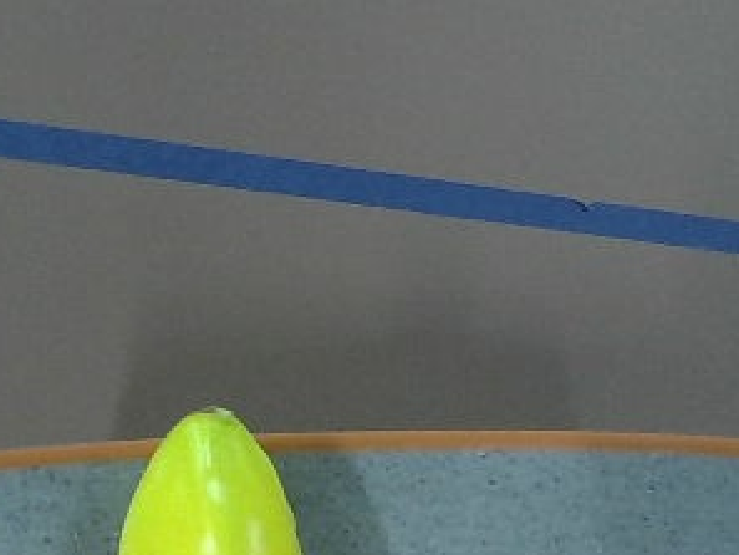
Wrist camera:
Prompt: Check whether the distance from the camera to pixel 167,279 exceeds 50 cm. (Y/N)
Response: N

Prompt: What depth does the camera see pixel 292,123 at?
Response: 32.8 cm

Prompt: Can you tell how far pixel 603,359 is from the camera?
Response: 33.0 cm

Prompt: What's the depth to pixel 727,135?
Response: 34.4 cm

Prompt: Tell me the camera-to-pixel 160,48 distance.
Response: 32.6 cm

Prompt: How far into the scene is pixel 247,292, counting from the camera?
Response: 32.0 cm

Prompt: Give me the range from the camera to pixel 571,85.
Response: 34.0 cm

